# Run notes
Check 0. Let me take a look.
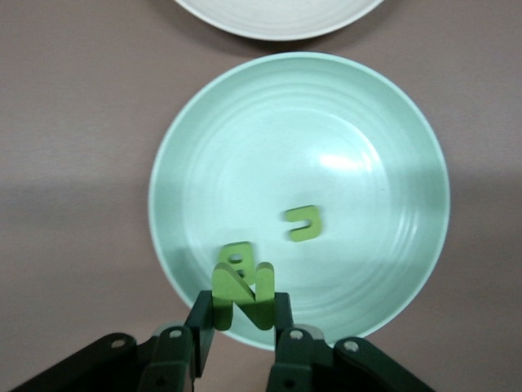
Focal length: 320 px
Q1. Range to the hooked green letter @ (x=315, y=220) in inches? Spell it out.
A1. Nine inches

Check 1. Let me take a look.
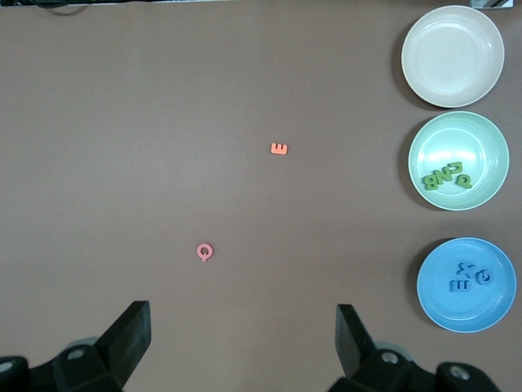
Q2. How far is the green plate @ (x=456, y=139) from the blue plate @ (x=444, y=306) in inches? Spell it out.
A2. Fourteen inches

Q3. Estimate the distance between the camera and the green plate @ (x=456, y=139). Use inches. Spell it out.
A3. Twenty-five inches

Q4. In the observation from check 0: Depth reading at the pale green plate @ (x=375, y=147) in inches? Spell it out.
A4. Nine inches

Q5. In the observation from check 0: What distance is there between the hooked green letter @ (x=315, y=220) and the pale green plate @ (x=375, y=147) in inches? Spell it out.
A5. Three inches

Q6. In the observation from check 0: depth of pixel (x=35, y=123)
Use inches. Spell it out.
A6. Nine inches

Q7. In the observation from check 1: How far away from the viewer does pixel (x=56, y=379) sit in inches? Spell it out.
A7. Four inches

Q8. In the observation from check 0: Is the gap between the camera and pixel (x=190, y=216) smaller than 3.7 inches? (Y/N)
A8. N

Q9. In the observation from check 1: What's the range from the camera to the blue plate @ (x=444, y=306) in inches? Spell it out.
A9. Twenty-six inches

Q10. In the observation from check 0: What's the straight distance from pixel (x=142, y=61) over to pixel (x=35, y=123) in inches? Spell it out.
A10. Three inches

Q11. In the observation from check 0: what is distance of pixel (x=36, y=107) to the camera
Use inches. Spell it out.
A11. Nine inches

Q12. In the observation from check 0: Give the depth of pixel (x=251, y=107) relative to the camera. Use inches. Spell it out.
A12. Nine inches

